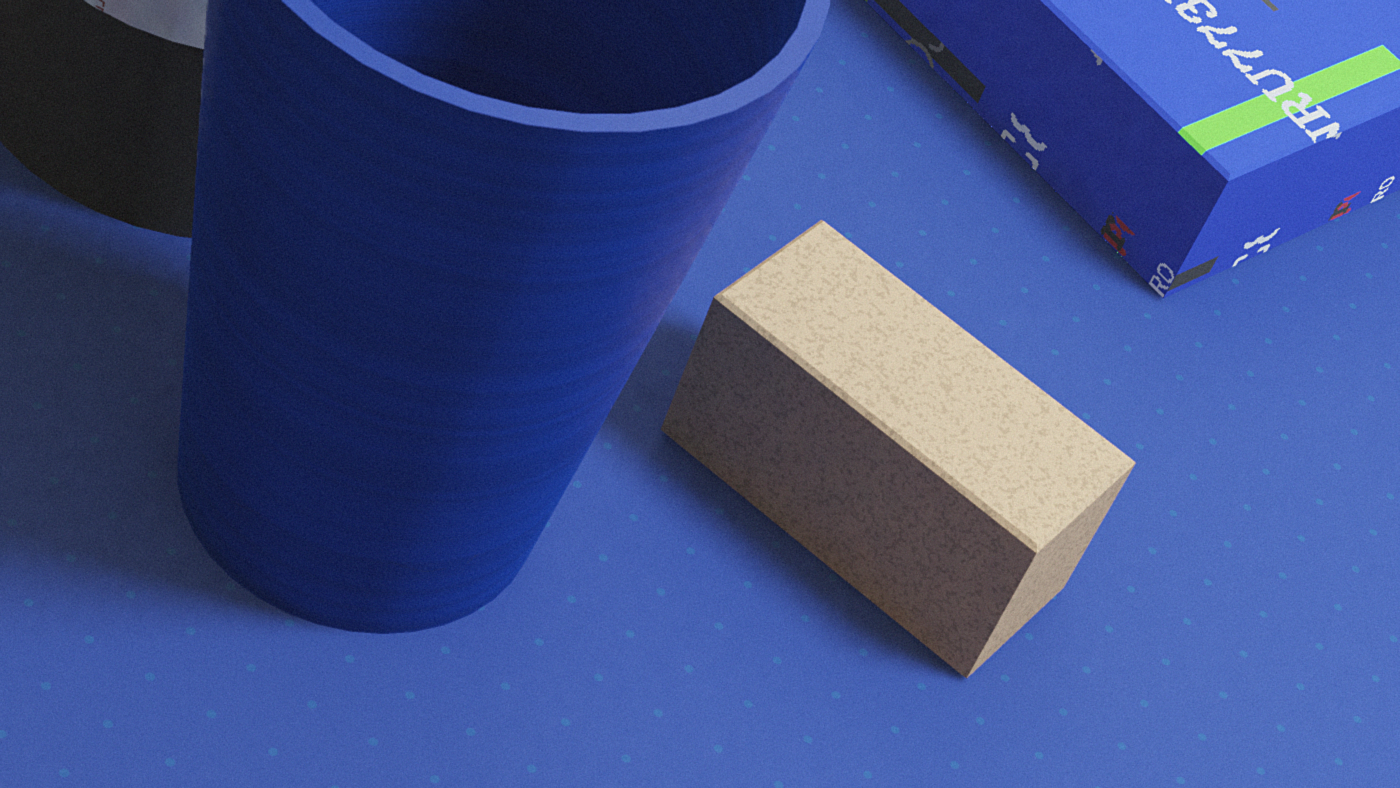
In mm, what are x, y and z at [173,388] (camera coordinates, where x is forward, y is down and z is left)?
(460, -1, 80)

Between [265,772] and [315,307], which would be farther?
[265,772]

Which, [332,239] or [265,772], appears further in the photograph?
[265,772]

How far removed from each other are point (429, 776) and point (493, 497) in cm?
4.2

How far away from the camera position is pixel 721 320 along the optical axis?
460 millimetres

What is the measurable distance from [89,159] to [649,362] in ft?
0.311

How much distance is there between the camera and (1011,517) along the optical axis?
17.47 inches

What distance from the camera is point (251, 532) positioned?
42.8 cm

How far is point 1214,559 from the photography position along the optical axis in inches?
19.55

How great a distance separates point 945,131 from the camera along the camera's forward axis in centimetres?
55.1

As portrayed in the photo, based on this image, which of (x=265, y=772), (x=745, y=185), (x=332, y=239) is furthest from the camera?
(x=745, y=185)

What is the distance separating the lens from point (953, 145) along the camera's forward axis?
21.63 inches

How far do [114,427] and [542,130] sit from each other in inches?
5.00

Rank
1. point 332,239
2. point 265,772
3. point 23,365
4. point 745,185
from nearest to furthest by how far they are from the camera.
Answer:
point 332,239, point 265,772, point 23,365, point 745,185

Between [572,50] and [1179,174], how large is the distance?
0.453 feet

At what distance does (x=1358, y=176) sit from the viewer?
0.555m

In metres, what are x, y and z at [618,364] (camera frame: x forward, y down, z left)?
(0.406, -0.004, 0.011)

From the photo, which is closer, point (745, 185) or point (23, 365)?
point (23, 365)

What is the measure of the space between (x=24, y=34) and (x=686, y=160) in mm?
147

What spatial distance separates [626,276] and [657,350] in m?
0.112

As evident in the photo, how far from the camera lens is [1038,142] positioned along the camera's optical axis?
547mm

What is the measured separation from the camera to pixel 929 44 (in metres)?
0.560

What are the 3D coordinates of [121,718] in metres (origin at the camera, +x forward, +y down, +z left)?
(0.417, 0.045, 0.080)
